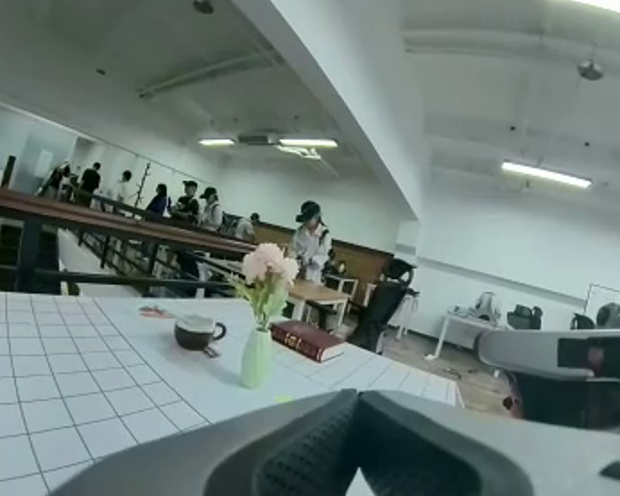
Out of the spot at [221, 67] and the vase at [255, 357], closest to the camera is the vase at [255, 357].
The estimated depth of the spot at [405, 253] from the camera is 4.6m.
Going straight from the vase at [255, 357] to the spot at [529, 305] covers 4.6m.
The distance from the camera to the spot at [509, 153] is 3.3m.
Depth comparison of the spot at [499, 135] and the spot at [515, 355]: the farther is the spot at [499, 135].
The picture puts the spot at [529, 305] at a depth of 3.4m.
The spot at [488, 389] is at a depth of 2.5m.
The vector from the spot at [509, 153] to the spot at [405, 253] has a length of 2.4m.
